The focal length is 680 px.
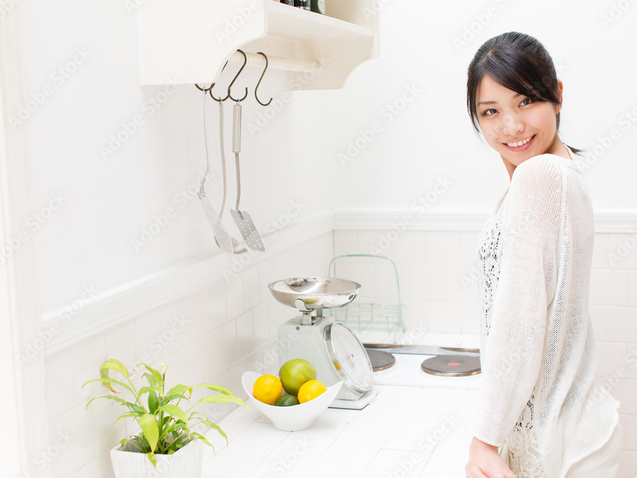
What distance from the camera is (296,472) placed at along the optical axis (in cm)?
135

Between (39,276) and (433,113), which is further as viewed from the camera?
(433,113)

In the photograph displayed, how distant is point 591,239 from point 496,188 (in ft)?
4.08

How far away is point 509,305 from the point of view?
1.02 m

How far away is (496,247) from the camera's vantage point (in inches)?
44.6

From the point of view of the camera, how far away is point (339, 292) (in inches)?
66.7

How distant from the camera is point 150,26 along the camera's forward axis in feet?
4.46

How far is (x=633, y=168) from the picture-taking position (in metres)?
2.13

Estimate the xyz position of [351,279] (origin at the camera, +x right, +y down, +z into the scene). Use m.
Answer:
(0.12, 0.15, 2.48)

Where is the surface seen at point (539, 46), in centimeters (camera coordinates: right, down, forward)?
(38, -33, 117)

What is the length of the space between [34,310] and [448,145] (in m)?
1.60

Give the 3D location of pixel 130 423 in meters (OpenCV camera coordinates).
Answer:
(-0.37, 0.36, 1.33)

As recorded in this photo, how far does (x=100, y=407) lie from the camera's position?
1.25 m

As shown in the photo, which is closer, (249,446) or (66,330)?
(66,330)

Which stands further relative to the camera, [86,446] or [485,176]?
[485,176]

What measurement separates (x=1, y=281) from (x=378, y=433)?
88cm

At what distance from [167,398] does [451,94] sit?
1.50m

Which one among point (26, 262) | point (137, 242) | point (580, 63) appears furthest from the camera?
point (580, 63)

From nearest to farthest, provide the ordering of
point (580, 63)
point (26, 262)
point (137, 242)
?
point (26, 262), point (137, 242), point (580, 63)

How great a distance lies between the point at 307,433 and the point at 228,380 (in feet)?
0.88

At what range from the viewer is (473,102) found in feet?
4.08

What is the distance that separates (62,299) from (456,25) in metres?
1.63

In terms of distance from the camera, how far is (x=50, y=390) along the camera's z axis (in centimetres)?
112
